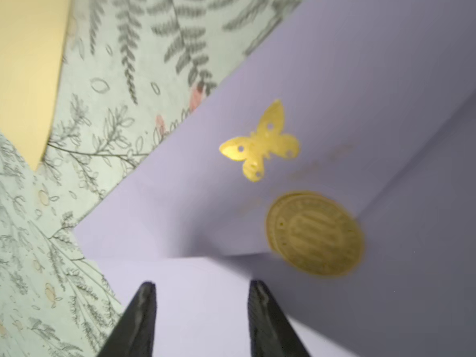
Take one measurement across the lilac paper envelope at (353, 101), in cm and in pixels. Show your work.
Real size ≈ 4.6 cm
Endpoints: (279, 26), (410, 158)
Size in pixels = √((410 − 279)² + (158 − 26)²) = 186 px
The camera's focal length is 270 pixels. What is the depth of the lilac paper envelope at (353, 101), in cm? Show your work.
Depth = focal length × real size ÷ size in pixels = 270 × 4.6 ÷ 186 = 6.7 cm
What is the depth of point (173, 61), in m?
0.10
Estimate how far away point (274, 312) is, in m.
0.08
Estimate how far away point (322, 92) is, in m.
0.07
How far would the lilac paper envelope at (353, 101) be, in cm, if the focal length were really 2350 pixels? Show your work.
Depth = focal length × real size ÷ size in pixels = 2350 × 4.6 ÷ 186 = 58.1 cm
